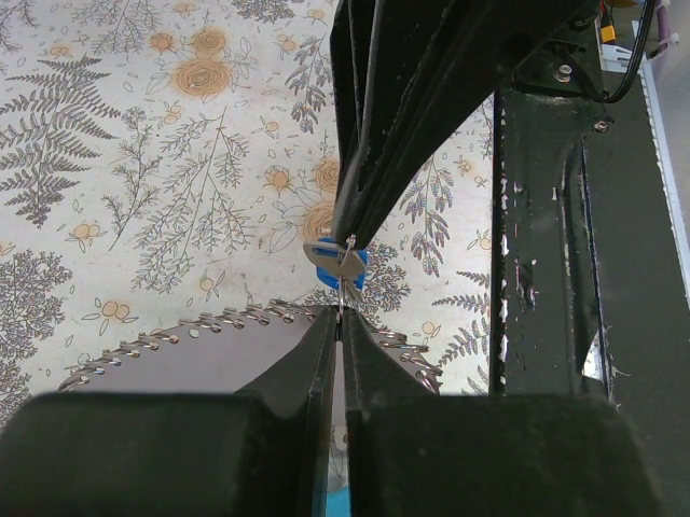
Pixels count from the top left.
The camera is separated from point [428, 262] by 272 millimetres.
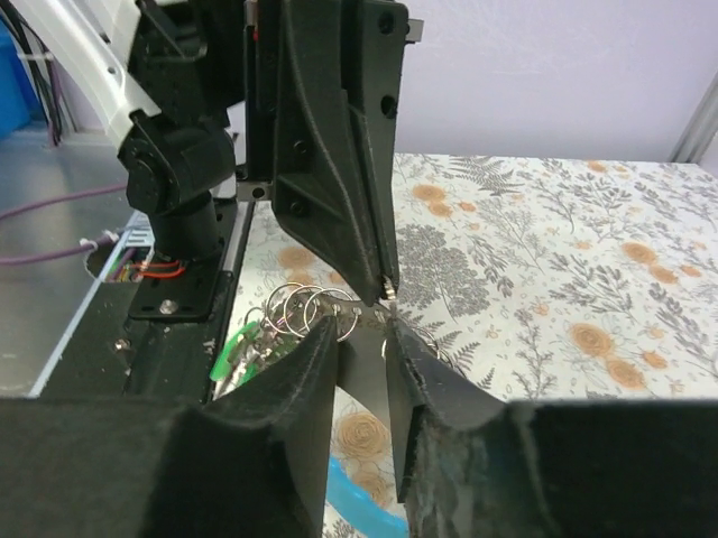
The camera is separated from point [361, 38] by 174 millimetres.
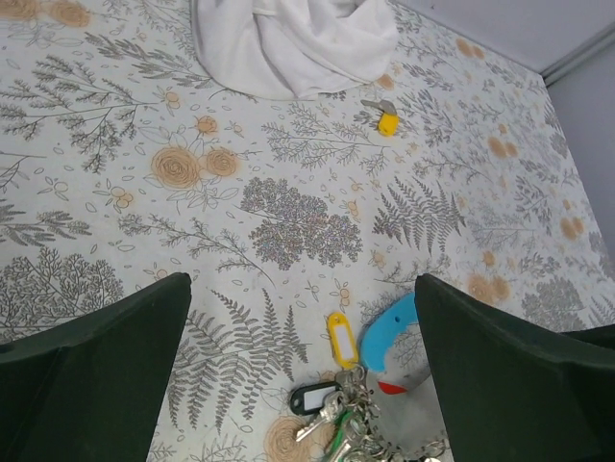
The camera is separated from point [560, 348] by 78 millimetres.
